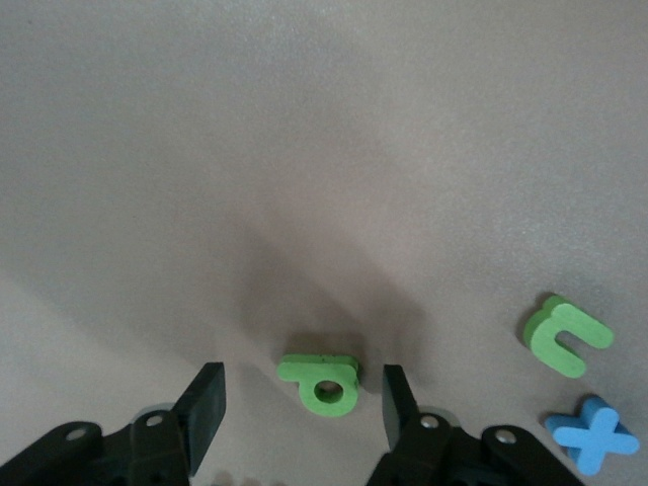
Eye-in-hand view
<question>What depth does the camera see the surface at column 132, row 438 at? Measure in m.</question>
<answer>0.106</answer>
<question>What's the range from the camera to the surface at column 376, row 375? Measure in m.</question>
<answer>0.160</answer>
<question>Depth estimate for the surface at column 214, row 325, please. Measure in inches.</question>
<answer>6.5</answer>
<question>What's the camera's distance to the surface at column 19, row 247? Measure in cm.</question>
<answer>16.8</answer>
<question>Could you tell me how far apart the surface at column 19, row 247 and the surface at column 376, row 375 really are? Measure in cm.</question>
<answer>16.2</answer>
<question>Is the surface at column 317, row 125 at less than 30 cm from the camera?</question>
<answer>Yes.</answer>
